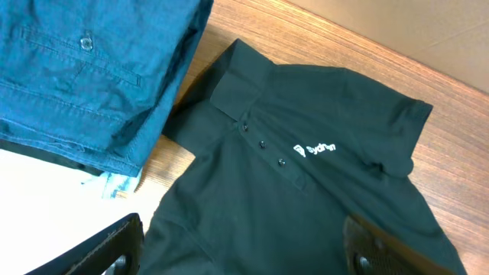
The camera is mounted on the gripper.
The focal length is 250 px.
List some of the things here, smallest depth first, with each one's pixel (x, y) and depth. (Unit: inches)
1. blue denim shirt: [95, 83]; 11.0 in
2. light blue cloth: [107, 186]; 12.1 in
3. dark green polo shirt: [285, 154]; 15.0 in

